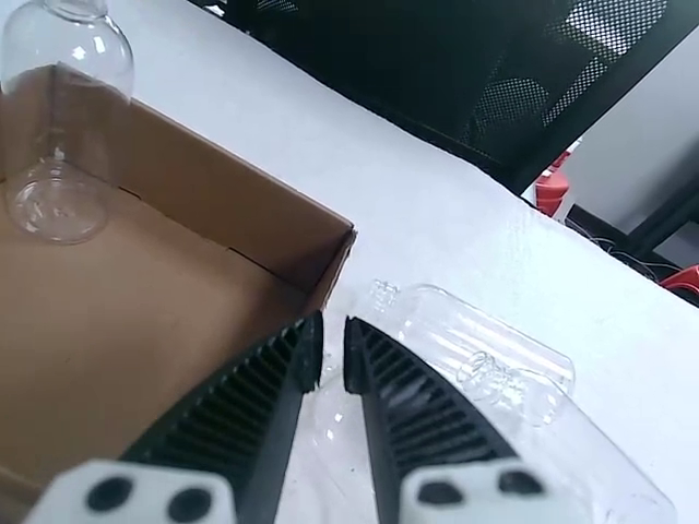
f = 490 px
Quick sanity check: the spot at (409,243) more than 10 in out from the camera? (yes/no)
yes
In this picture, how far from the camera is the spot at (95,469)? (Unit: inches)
3
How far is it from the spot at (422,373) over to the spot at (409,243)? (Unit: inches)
9
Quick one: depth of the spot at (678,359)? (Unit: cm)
39
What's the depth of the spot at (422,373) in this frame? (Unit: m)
0.11
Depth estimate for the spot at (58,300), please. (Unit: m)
0.21
